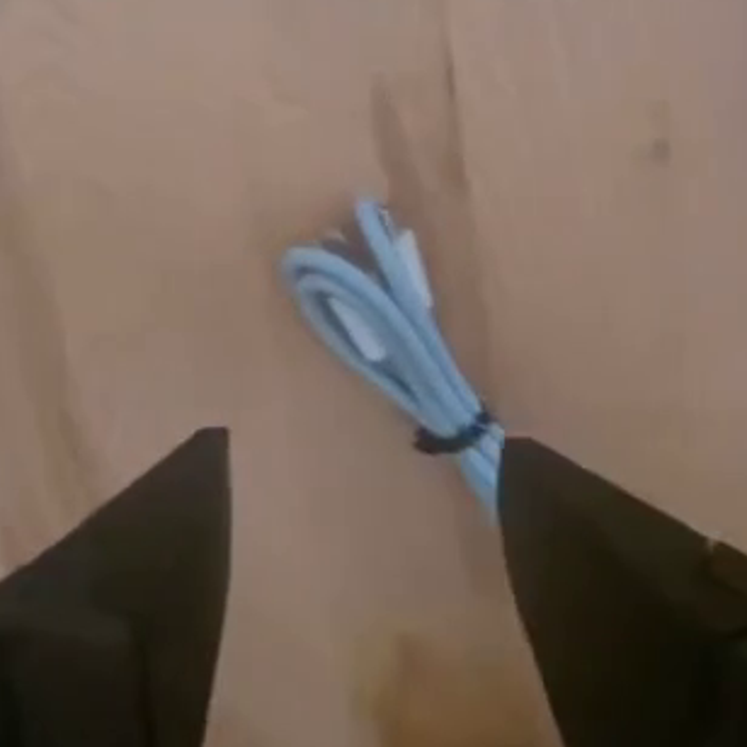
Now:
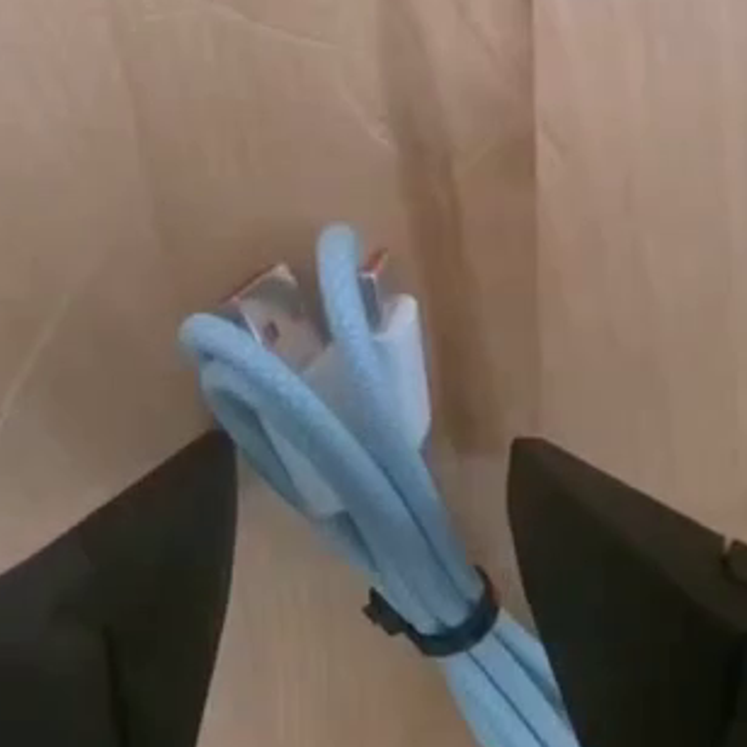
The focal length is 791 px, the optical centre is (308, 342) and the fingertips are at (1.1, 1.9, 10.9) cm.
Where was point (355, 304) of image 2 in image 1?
[379, 230]
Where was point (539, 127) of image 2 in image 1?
[466, 162]
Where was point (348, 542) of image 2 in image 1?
[390, 378]
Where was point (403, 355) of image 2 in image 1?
[410, 261]
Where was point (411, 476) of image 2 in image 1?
[426, 330]
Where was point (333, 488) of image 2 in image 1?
[379, 342]
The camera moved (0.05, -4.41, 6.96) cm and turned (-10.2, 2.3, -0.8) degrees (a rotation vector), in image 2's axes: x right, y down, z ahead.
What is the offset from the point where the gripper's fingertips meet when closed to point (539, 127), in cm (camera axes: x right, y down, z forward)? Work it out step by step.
In image 1: (466, 162)
Lens distortion: small
Without the rotation = (466, 162) rotated by (10.2, -2.3, 0.8) degrees = (445, 10)
Disparity in y = 10 - 127 = -117 px
Pixels from centre = 10 - 342 = -332 px
Depth = (focal length * move down - pixels from centre * move ahead) / disparity = (791 * (-4.41) - (-332) * 6.96) / (-117) = (-3488.31 - (-2310.72)) / (-117) = -1177.59 / (-117) = 10.1 cm
Right of the camera = (x - centre x) * depth / focal length = (539 - 308) * 10.1 / 791 = 2.9 cm
Down from the camera = (y - centre y) * depth / focal length = (127 - 342) * 10.1 / 791 = -2.7 cm
From the fingertips = (right, down, depth) - fingertips = (2.9, -2.7, 10.1) - (1.1, 1.9, 10.9) = (1.8, -4.6, -0.8) cm
Is that point where the fingertips would close? no
